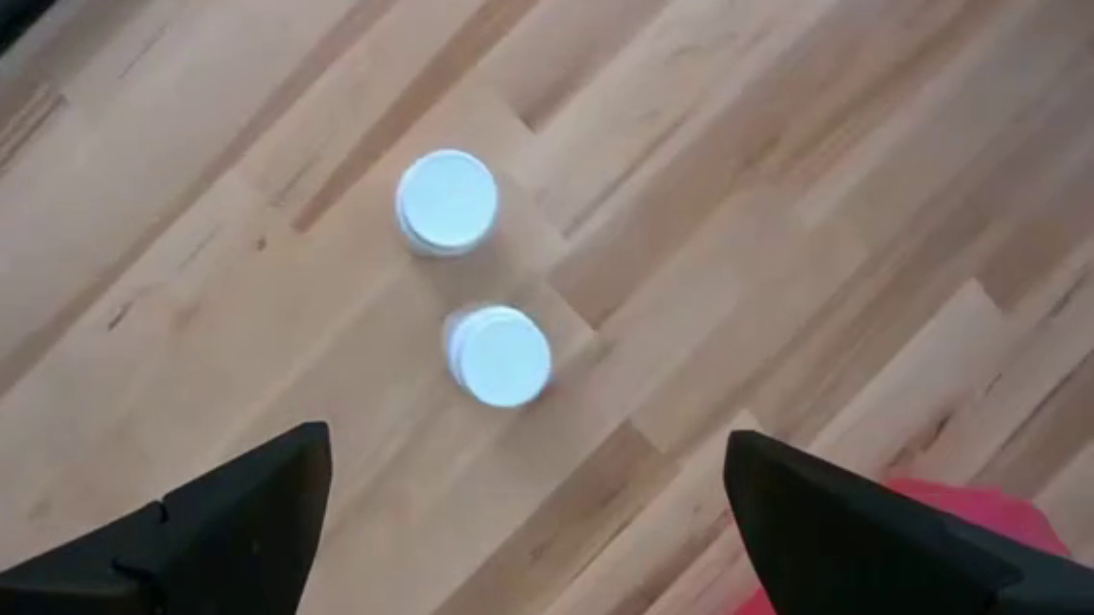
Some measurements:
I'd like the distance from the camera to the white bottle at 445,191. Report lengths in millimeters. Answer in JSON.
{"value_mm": 231}
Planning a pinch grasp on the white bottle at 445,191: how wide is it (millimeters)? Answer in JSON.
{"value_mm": 38}
